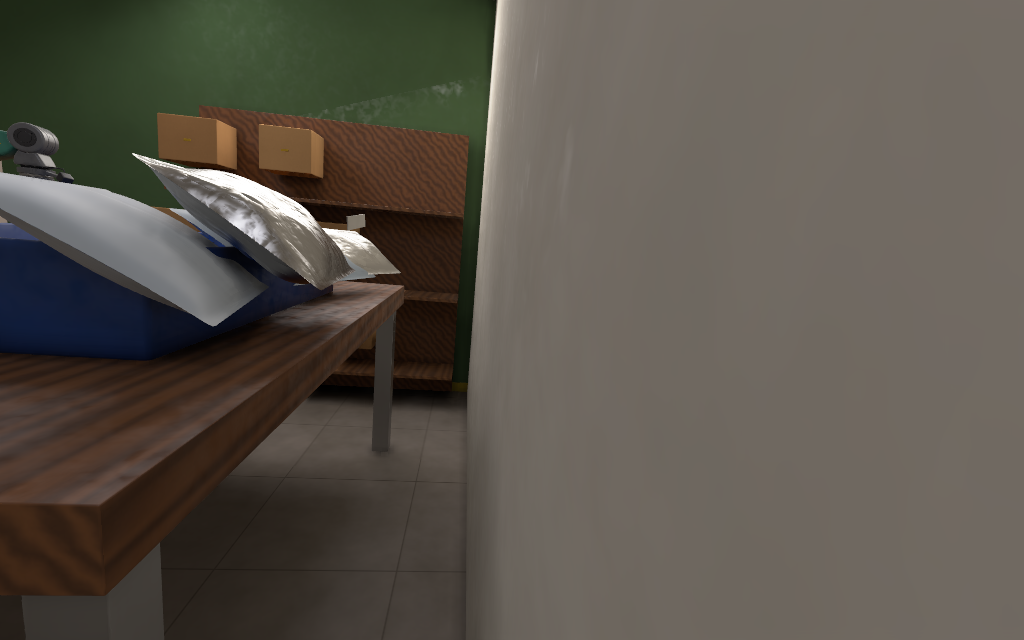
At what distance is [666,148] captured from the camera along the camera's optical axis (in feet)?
0.495

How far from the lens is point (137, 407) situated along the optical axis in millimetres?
528

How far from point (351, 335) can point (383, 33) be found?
218.3 centimetres

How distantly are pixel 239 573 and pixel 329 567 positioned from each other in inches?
9.25

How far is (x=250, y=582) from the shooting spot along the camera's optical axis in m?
1.231

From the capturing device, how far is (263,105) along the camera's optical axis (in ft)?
8.295

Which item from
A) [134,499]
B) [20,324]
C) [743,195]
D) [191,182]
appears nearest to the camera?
[743,195]

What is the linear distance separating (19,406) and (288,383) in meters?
0.289

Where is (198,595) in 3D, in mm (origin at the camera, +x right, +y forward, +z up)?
(-811, 1173, -713)

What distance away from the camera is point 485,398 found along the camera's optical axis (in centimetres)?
101.4

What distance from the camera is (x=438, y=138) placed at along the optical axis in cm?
257.9

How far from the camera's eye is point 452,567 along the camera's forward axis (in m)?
1.354

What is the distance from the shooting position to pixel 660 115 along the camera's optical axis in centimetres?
15.8

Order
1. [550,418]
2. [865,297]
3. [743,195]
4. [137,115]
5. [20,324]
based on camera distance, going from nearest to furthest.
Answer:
[865,297] → [743,195] → [550,418] → [20,324] → [137,115]

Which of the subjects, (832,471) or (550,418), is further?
(550,418)

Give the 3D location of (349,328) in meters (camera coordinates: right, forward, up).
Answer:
(-0.389, 1.085, -0.020)

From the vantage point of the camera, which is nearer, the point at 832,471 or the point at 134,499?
the point at 832,471

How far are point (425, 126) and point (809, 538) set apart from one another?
2.853 m

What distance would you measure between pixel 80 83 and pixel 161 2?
61.6cm

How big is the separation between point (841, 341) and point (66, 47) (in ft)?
11.935

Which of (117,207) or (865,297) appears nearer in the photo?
(865,297)

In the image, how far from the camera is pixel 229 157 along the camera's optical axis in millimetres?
2424

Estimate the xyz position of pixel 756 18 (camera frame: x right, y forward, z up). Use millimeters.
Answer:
(57, 106, 71)
